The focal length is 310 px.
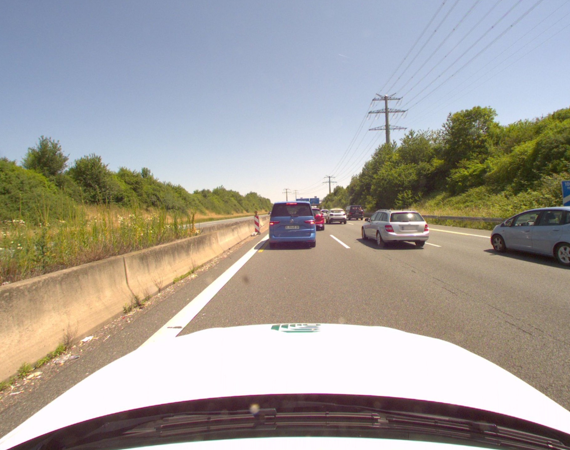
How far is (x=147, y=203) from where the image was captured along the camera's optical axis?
60.3 metres

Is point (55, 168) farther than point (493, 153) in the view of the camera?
Yes

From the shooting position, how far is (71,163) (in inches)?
1672

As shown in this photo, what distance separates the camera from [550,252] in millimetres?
7999

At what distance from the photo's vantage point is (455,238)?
46.6ft

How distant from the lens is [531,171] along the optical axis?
23.9 meters

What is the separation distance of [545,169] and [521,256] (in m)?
18.6

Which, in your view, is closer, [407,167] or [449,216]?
[449,216]

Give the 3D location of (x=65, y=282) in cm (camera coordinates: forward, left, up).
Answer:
(379, 263, -68)

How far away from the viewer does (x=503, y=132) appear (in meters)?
34.7

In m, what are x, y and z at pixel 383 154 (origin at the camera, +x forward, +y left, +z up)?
(66.12, -21.69, 15.28)

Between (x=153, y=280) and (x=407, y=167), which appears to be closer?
(x=153, y=280)

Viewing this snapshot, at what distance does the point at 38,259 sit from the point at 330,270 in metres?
5.55

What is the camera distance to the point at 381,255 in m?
9.68

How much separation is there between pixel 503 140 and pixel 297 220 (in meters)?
35.1

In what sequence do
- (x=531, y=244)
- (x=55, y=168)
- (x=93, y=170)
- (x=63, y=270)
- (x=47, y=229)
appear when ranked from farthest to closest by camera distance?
(x=93, y=170) → (x=55, y=168) → (x=531, y=244) → (x=47, y=229) → (x=63, y=270)

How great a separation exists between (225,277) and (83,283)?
334 cm

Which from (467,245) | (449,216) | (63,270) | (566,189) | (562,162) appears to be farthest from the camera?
(449,216)

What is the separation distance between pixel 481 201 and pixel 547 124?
1073 cm

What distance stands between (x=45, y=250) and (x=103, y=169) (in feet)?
162

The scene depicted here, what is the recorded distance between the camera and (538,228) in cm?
833

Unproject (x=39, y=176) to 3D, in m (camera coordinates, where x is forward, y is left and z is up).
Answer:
(34.57, 27.36, 5.39)

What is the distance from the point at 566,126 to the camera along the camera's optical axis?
22.6 m
